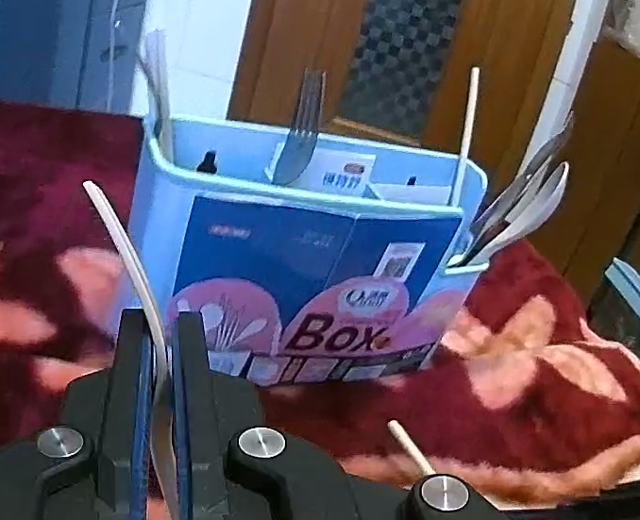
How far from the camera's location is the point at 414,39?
1.480 m

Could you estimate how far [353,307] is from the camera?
270mm

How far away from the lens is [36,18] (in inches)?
35.37

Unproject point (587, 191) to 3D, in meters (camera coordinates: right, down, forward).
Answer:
(0.640, -0.135, 1.269)

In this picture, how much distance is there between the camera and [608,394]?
371mm

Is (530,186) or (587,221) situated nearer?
(530,186)

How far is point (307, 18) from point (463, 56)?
0.442 m

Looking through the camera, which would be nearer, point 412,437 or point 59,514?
point 59,514

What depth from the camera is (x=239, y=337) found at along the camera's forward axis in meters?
0.263

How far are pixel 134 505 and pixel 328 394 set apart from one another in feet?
0.762

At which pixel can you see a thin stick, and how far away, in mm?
(468, 125), 334 mm

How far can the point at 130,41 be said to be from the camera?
1439mm

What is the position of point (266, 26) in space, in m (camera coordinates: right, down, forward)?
(-0.126, -0.618, 1.468)

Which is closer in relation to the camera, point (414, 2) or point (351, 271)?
point (351, 271)

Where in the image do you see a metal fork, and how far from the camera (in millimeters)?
(303, 135), 273 millimeters

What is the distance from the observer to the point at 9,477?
68 millimetres

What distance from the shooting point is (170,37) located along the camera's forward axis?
1516 mm

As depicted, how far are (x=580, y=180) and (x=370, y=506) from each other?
1.395 m

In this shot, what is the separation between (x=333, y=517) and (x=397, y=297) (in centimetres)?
20.8
